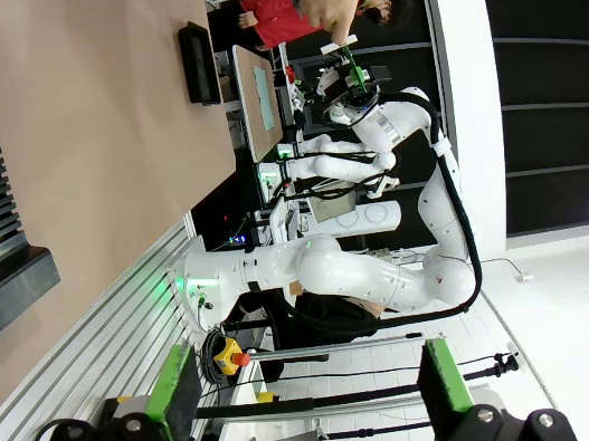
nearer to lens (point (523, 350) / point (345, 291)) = point (345, 291)
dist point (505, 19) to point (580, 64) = 4.2 ft
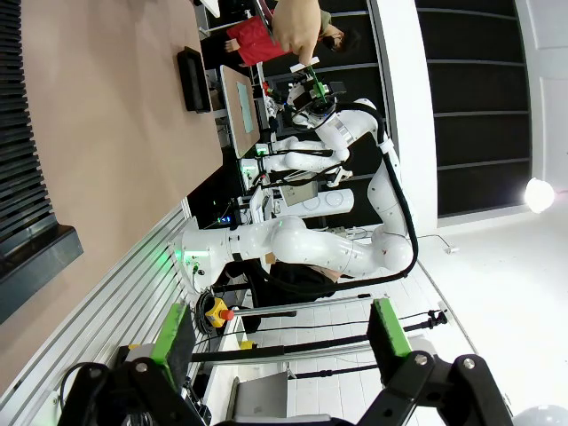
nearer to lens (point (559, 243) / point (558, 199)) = point (559, 243)
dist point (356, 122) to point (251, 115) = 5.9 ft
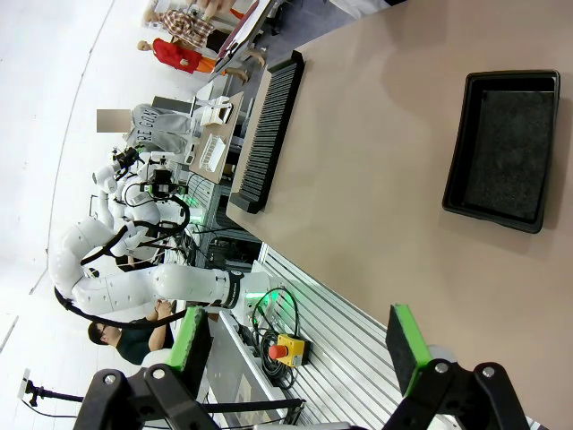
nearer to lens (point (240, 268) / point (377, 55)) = point (377, 55)
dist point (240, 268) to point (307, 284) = 4.7 ft
